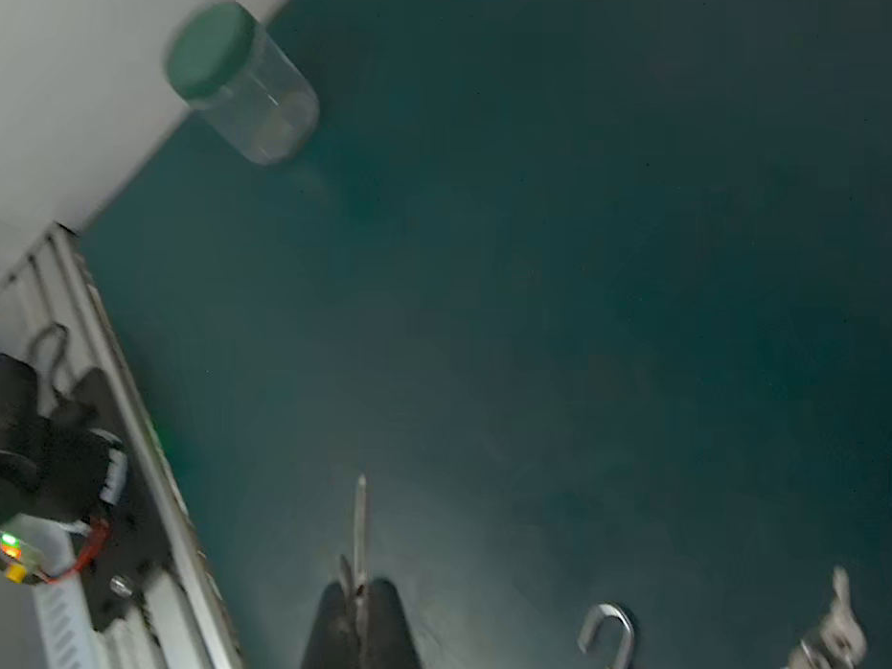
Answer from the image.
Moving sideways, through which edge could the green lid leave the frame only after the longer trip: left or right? right
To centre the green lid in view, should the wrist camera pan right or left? left
